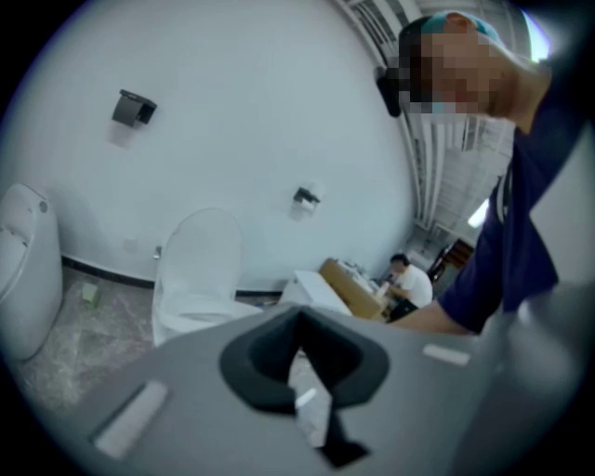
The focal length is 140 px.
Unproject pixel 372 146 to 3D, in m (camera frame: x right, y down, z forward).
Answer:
(0.715, -0.878, 1.112)

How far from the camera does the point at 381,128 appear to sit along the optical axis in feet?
3.45

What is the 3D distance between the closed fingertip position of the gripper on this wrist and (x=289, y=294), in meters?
1.11

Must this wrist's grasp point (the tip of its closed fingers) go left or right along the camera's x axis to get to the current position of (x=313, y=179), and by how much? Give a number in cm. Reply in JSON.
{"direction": "right", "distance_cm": 11.1}

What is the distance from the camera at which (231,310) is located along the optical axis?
22.92 inches

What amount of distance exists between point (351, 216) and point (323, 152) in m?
0.79

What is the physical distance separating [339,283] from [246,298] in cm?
96.0

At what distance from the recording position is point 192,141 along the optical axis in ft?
1.64

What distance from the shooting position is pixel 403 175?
1.69 meters

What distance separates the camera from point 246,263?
41.06 inches

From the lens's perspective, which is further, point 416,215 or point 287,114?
point 416,215

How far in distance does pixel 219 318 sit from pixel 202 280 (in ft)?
0.61

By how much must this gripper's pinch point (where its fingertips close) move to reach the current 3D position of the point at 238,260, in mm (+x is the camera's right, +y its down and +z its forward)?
(-284, 54, 513)

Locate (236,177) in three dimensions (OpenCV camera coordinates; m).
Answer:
(-0.338, -0.338, 0.708)

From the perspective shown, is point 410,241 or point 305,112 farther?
point 410,241

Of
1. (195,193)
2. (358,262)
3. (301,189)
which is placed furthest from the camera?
(358,262)

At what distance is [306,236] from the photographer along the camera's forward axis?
4.075ft

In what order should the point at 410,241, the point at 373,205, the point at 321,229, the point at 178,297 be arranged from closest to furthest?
the point at 178,297 → the point at 321,229 → the point at 373,205 → the point at 410,241

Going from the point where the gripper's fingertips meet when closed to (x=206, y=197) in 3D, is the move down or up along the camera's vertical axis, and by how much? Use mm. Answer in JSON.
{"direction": "up", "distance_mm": 275}

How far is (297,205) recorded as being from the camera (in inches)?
40.31

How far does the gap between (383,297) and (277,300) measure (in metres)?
1.18

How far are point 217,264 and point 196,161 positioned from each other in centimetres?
52.0

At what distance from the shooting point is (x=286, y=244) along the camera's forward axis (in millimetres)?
1167

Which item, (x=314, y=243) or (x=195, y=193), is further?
(x=314, y=243)

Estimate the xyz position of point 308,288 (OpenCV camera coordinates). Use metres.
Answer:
(0.082, 0.393, 1.046)

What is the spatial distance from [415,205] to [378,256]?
5.039ft

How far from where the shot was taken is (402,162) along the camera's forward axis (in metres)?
1.52
